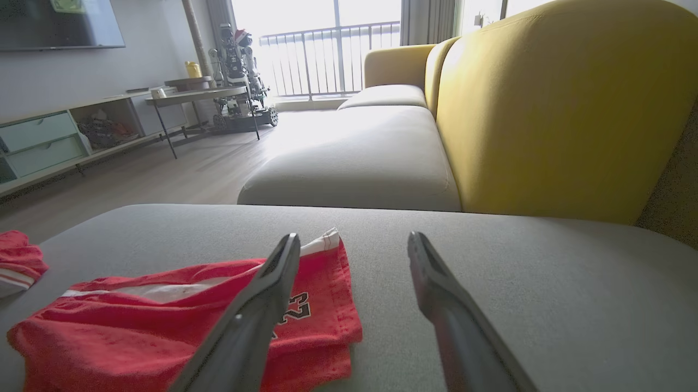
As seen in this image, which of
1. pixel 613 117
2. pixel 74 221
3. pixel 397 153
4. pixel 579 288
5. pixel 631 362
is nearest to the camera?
pixel 631 362

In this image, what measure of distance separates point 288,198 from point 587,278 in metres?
0.569

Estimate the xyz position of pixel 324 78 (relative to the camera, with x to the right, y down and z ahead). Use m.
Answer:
(-0.345, -1.950, 3.754)

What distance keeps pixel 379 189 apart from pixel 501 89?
0.297m

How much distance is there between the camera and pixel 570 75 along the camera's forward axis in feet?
1.320

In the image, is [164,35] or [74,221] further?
[164,35]

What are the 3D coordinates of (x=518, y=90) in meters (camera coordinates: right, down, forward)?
(0.282, -0.211, 0.439)

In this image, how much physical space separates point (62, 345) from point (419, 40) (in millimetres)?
3834

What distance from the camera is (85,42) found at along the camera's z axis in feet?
6.591

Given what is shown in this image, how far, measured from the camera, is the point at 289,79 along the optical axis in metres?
3.844

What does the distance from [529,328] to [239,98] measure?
3.362 m

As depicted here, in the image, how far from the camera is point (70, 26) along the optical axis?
1.885 meters

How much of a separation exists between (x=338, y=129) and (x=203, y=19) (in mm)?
3472

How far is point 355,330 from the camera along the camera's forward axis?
223 millimetres

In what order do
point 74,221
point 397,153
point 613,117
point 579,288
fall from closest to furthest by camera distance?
1. point 579,288
2. point 613,117
3. point 397,153
4. point 74,221

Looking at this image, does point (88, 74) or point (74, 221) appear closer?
point (74, 221)

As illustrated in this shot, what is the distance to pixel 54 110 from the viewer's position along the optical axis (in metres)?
1.621

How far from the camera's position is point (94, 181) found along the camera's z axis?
6.212ft

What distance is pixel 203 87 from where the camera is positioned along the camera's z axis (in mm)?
2740

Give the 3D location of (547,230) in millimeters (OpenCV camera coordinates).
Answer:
(279, 18, 372)

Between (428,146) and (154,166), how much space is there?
7.037 ft

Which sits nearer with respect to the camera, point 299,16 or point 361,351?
point 361,351

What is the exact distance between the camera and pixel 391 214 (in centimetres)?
43.4
